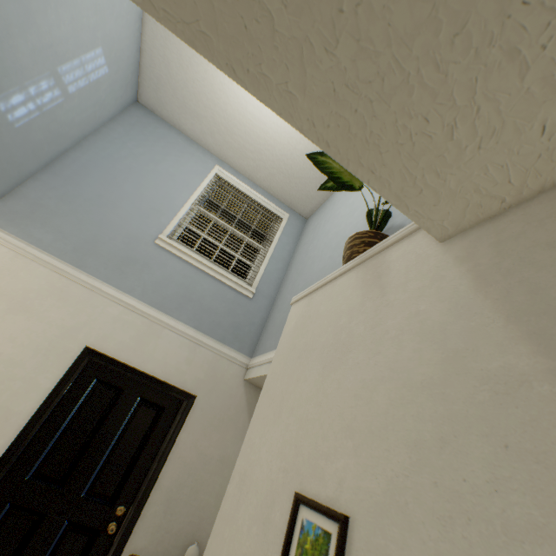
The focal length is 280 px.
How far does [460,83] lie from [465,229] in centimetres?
37

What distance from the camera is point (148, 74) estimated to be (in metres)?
3.48

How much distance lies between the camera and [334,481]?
0.70 meters

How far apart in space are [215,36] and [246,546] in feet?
4.49

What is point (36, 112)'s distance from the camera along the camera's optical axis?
248 cm

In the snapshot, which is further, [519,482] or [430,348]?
[430,348]

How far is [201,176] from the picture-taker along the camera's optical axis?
3871 millimetres

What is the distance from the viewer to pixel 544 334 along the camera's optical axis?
478 mm

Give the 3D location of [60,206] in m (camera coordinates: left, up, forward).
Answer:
(2.25, 0.74, 2.88)

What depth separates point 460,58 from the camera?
0.50m

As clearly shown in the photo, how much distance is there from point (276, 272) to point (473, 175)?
10.6 feet

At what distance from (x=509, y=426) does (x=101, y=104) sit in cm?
429

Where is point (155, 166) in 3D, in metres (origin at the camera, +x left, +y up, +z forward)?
(1.58, 1.44, 3.59)

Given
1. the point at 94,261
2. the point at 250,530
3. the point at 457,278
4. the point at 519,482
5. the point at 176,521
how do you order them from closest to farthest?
the point at 519,482
the point at 457,278
the point at 250,530
the point at 176,521
the point at 94,261

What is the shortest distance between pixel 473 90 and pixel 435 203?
262 millimetres

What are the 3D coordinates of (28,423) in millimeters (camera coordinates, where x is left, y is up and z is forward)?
(1941, -1131, 2160)

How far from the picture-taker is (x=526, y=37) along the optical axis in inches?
17.9

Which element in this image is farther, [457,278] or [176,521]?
[176,521]

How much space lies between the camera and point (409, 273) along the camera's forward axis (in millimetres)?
875

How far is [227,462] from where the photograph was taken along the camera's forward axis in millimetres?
2703

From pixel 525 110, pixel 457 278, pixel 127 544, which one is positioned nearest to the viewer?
pixel 525 110

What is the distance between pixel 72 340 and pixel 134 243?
1136mm
